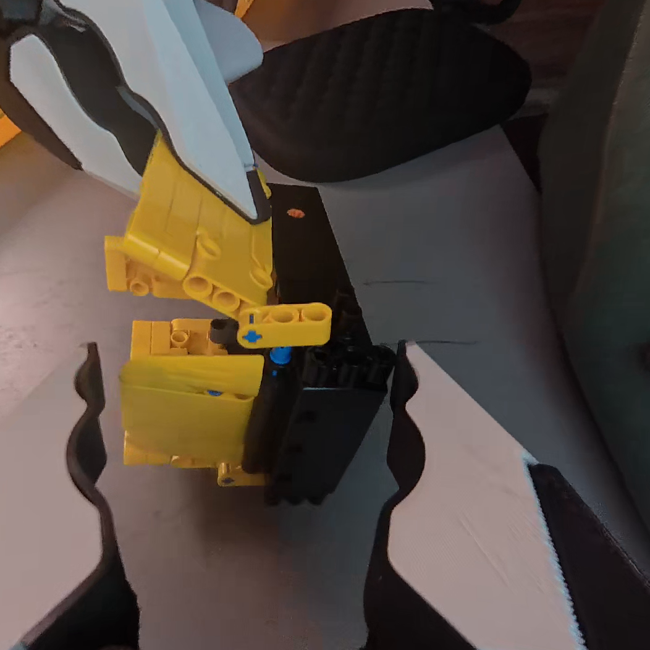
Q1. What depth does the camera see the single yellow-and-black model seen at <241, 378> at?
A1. It's 5.3 in away.

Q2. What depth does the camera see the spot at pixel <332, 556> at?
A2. It's 6.7 in away.

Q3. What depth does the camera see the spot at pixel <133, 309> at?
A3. It's 9.2 in away.

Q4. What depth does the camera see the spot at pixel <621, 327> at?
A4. It's 7.8 in away.

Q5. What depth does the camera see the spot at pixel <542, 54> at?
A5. It's 69.9 in away.

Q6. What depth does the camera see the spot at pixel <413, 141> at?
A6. It's 12.3 in away.

